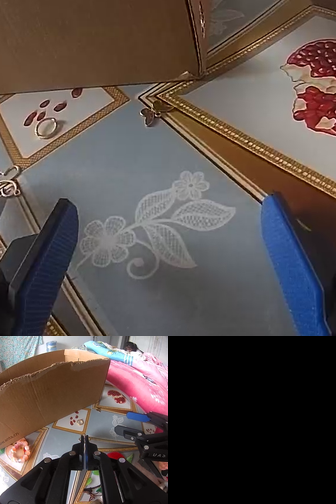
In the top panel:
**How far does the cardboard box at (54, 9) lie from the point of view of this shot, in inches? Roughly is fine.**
around 6 inches

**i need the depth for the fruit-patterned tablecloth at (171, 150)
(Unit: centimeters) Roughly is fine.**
around 16 centimeters

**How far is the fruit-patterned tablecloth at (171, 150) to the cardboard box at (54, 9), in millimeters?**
around 84 millimeters

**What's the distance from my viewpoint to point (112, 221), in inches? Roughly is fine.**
around 6 inches

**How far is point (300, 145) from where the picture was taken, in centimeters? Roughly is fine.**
around 14 centimeters

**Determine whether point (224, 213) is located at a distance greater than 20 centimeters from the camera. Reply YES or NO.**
NO

